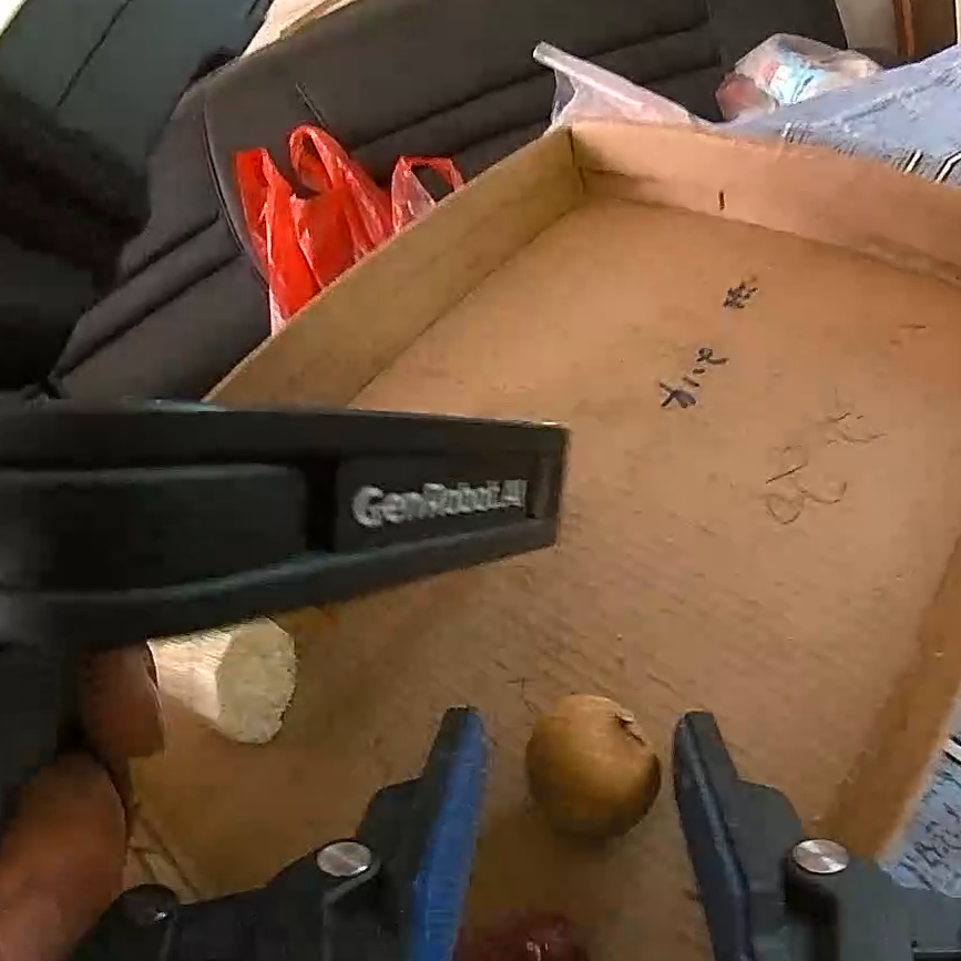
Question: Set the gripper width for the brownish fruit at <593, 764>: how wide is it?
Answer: approx. 2.6 centimetres

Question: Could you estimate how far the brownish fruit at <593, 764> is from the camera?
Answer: approx. 12.5 centimetres

